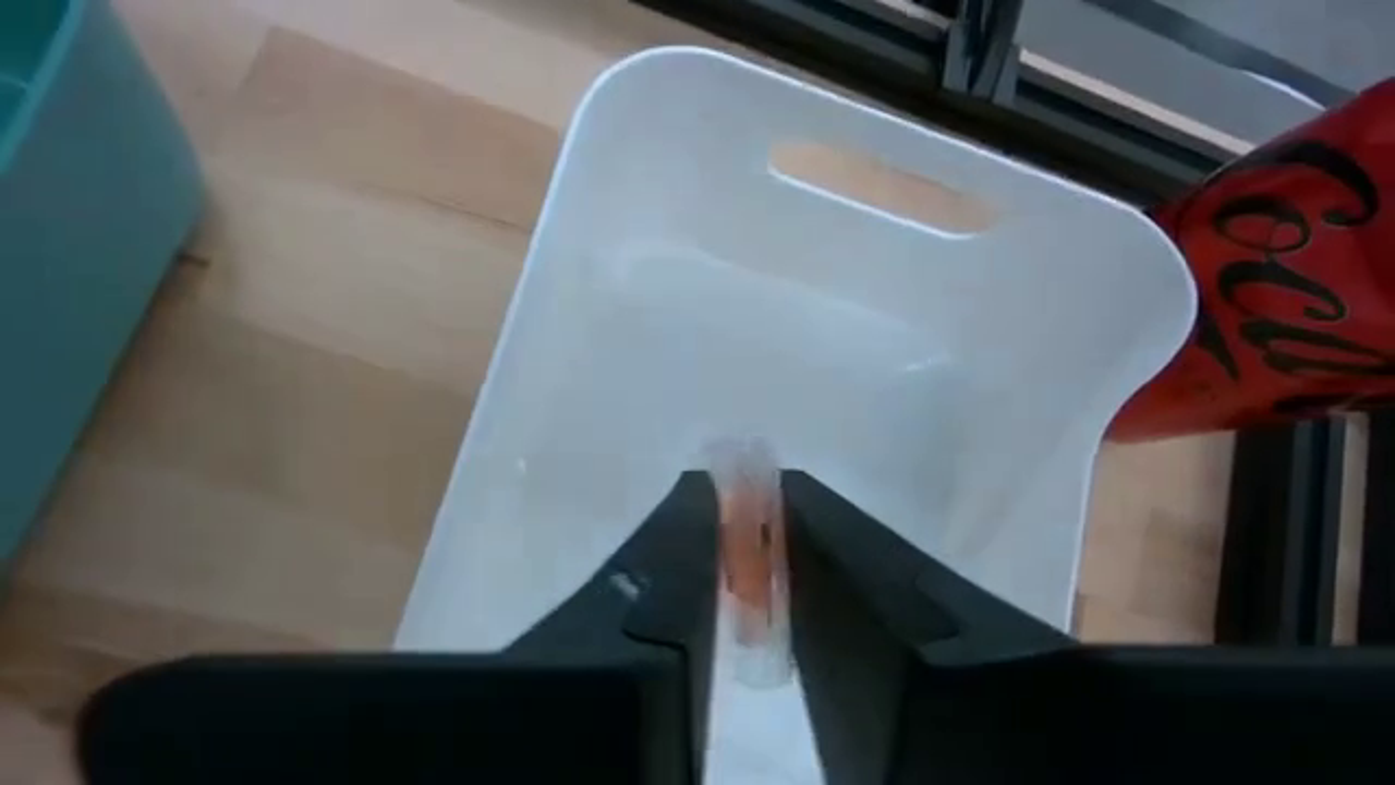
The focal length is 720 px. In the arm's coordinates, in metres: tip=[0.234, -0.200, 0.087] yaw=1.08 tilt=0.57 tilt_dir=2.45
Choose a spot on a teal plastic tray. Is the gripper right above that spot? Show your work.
Teal plastic tray: pixel (99, 171)
Where the gripper would land: (692, 518)
Gap right in the picture ~ -0.125 m
Gap up in the picture ~ 0.066 m
Picture right, in the arm's axes = (cos(yaw), sin(yaw)) = (cos(1.08), sin(1.08)) = (0.471, 0.882)
Picture up, in the arm's axes = (-sin(yaw), cos(yaw)) = (-0.882, 0.471)
Move = gap right * picture right + gap up * picture up = -0.125 * (0.471, 0.882) + 0.066 * (-0.882, 0.471) = (-0.117, -0.079) m
Goal = tip + move = (0.234, -0.200) + (-0.117, -0.079) = (0.117, -0.279) m
Length of the move = sqrt((-0.117)**2 + (-0.079)**2) = 0.141 m
Lined up (within 0.02 m)? 0.141 >= 0.02, so no
